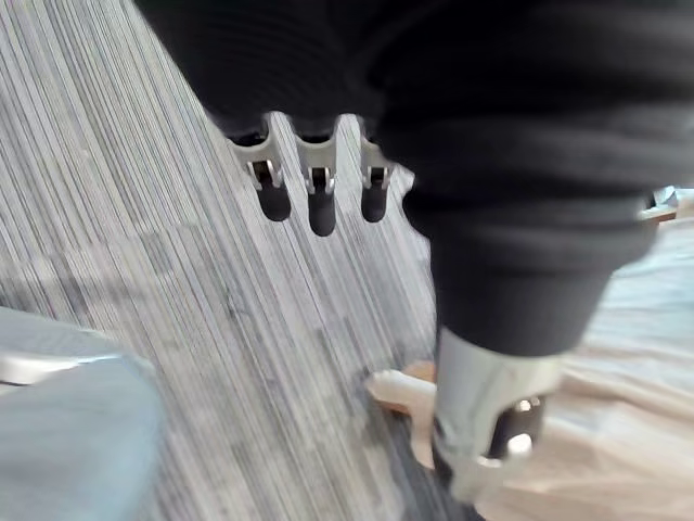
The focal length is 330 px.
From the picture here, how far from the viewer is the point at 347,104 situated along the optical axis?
7.0 centimetres

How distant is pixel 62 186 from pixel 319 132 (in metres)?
0.561

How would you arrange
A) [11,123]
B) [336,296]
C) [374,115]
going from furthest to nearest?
[336,296], [11,123], [374,115]

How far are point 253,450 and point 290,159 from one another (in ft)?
1.910

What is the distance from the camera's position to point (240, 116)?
0.086 m

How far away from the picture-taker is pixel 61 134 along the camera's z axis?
0.484 metres

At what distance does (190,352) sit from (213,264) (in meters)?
0.156

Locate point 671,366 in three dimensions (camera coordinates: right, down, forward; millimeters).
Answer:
(457, 144, 479)

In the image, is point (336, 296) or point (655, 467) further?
point (336, 296)

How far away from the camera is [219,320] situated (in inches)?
23.15

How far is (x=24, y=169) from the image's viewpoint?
1.496 ft

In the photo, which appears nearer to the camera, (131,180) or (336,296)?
(131,180)

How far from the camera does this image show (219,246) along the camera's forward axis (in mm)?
599

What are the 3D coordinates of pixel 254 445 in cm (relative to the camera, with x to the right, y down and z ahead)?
(-19.3, 32.7, 60.2)

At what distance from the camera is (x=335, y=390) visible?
2.334 ft

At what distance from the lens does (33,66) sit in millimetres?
471

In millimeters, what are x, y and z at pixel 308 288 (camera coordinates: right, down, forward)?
(-108, 43, 701)

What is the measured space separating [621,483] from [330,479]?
0.521 m

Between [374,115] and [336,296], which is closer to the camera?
[374,115]

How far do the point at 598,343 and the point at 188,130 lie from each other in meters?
0.828

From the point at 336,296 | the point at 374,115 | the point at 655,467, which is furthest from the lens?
the point at 336,296

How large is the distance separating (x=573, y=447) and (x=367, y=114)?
1.582ft

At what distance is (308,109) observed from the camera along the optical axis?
75 millimetres
